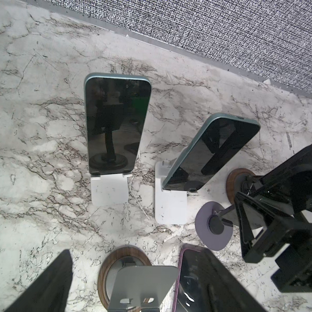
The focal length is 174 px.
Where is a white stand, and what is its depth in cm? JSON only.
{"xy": [110, 192], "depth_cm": 30.6}
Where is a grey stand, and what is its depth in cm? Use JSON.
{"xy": [141, 284], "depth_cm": 19.1}
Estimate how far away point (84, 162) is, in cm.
31.5
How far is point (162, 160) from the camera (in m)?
0.335
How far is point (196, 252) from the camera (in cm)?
31.6
